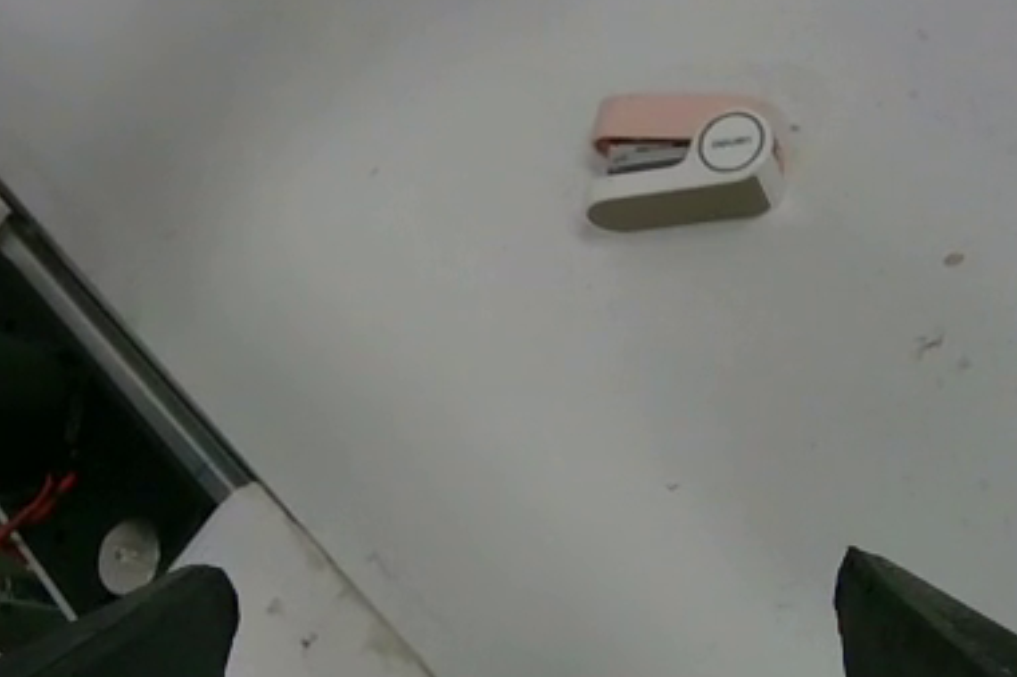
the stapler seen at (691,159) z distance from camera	0.330 m
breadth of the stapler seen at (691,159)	0.041 m
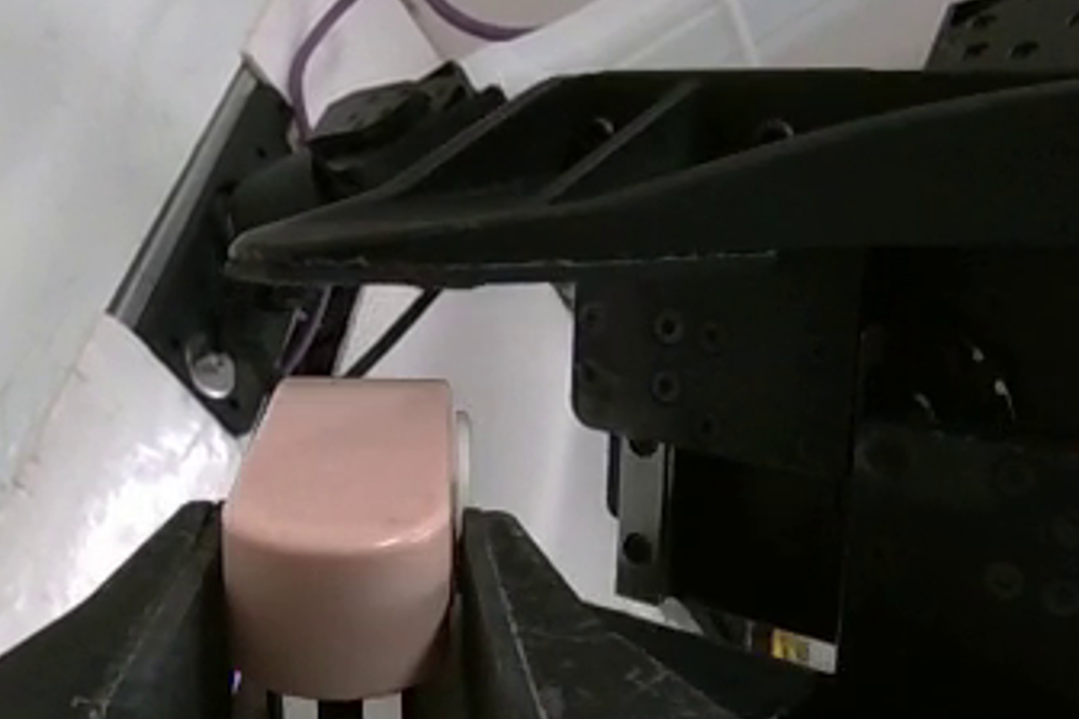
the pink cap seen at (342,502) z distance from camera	0.125 m
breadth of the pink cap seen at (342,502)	0.022 m
